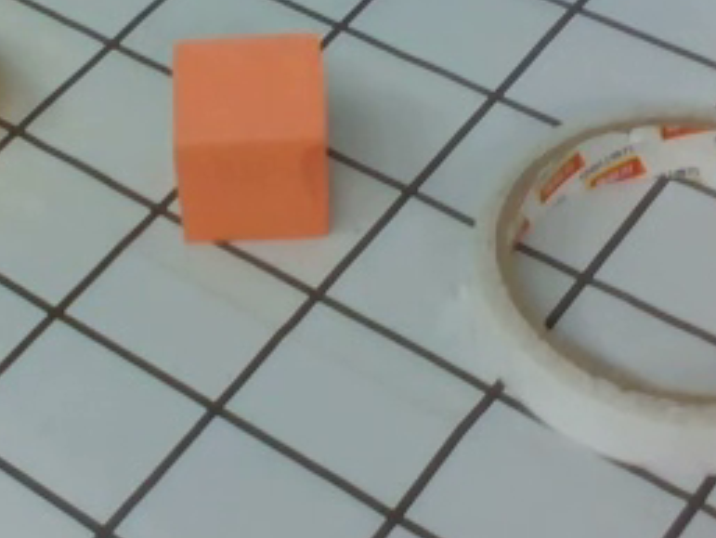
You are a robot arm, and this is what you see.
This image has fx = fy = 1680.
How far is point (224, 87) from me, looking through this camera? Roughly is fine. Spell it out.
forty centimetres
Estimate the camera's range to the tape roll at (695, 280). Roughly is fine. Spell it out.
forty-one centimetres
Say whether point (43, 29) sits closer to the lens than point (399, 296) does. Write 1 for yes and 0 for no.
0
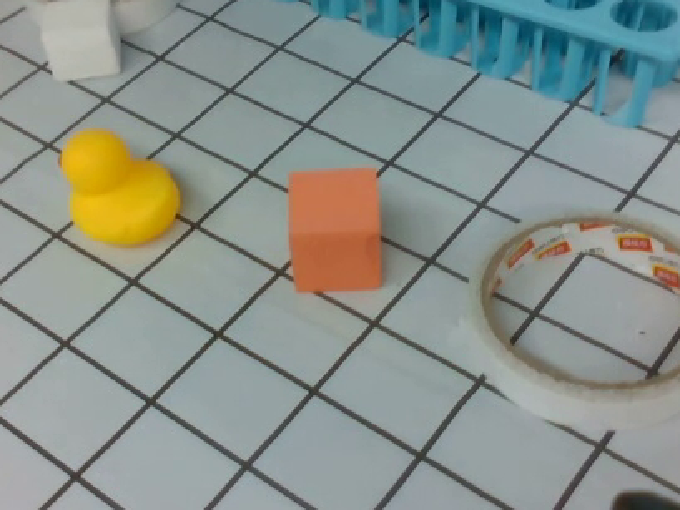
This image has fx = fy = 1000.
How far is point (112, 117) from me, looking through this camera? Roughly is fine. Spell it out.
fifty centimetres
Estimate the camera's range to the tape roll at (599, 316). Roughly is fine. Spell it out.
forty centimetres
Say whether point (354, 208) sits closer to the lens than point (669, 87) does. Write 1 for yes and 0 for no.
1
